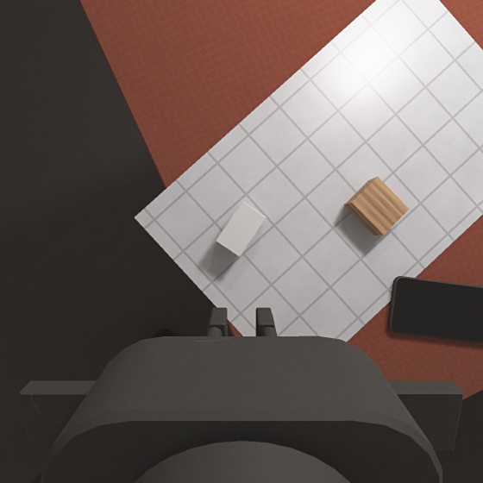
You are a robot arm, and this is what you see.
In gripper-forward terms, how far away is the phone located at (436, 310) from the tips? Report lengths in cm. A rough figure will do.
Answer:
I'd say 25 centimeters.
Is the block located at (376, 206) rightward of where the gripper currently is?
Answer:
Yes.
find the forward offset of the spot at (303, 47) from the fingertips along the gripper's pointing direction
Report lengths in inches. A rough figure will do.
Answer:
Estimated 13 inches.
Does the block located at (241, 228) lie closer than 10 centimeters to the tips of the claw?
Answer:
No.
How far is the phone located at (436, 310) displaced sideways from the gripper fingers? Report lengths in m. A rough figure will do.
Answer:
Roughly 0.26 meters to the right.
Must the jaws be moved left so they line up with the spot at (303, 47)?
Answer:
No.
